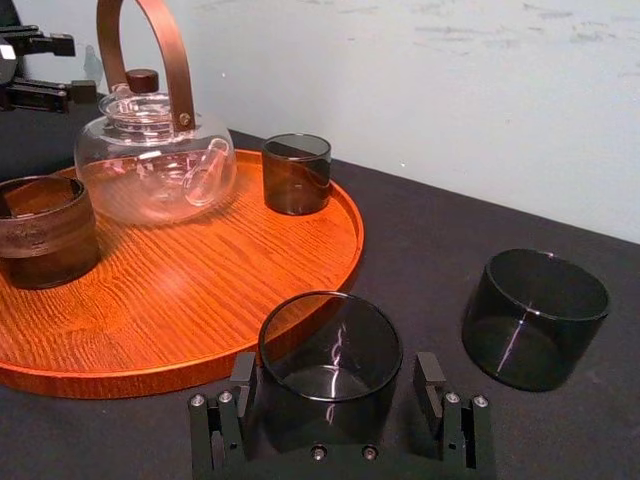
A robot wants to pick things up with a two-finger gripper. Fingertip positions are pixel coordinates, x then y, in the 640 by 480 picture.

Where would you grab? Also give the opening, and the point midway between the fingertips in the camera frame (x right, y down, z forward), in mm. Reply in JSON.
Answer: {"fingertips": [[460, 288], [609, 353]], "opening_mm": 87, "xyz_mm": [126, 44, 238]}

